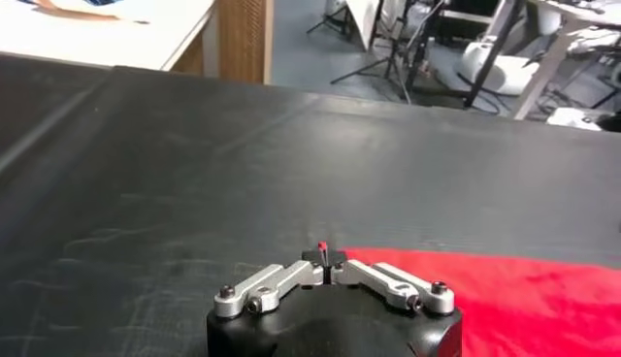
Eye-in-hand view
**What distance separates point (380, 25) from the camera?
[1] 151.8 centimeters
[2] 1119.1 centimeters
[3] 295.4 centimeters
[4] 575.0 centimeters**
3

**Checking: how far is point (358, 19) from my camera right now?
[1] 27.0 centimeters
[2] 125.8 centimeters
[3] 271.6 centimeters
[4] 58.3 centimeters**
3

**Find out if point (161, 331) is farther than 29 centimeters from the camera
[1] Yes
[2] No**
2

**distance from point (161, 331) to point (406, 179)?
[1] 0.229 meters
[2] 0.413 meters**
1

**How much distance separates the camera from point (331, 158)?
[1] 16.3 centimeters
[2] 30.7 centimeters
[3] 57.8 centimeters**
2

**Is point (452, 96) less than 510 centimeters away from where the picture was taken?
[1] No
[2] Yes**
2

